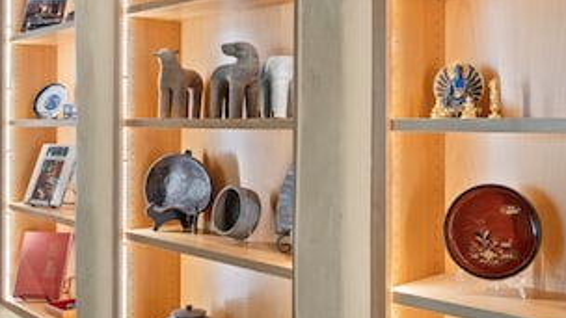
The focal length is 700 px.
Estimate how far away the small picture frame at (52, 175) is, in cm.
358.2
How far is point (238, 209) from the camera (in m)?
2.602
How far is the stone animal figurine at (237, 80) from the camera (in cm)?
249.0
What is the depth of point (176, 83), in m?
2.684
